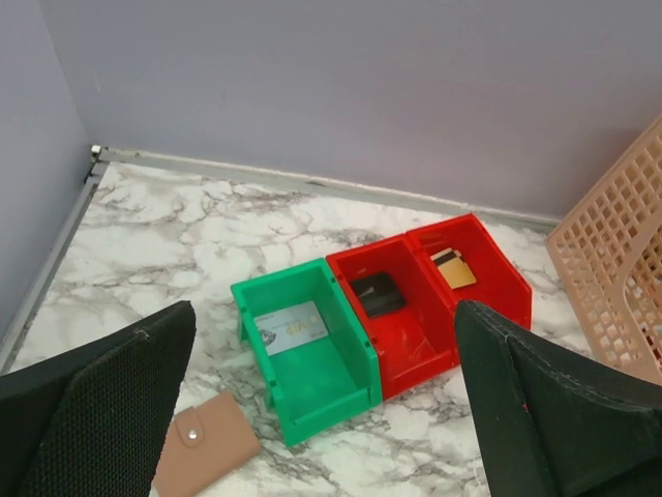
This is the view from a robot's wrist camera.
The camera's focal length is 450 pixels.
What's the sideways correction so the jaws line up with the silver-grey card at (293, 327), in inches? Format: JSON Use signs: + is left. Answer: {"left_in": 2.3}
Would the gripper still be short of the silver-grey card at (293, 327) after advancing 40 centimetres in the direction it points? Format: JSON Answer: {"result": false}
